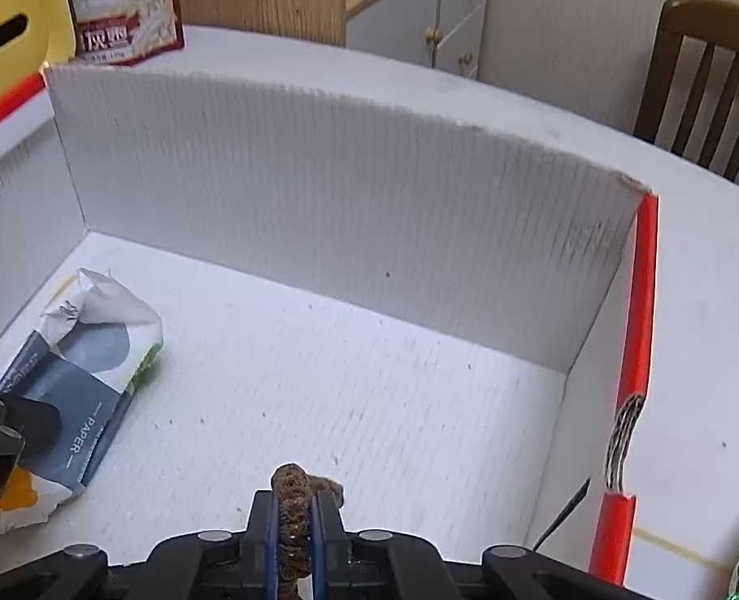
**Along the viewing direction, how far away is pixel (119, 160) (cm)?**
In camera coordinates, pixel (119, 160) has a depth of 27.9 centimeters.

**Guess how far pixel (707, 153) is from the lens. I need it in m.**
Measured from the camera, pixel (707, 153) is 0.890 meters away.

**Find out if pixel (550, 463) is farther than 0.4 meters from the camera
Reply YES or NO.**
NO

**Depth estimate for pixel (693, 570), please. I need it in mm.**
Measured from the camera, pixel (693, 570) is 211 millimeters away.

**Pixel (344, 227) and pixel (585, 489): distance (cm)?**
Going straight from pixel (344, 227) to pixel (585, 489) covers 15.4 centimeters.

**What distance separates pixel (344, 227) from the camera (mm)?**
The distance between the lens and pixel (344, 227) is 264 millimeters.

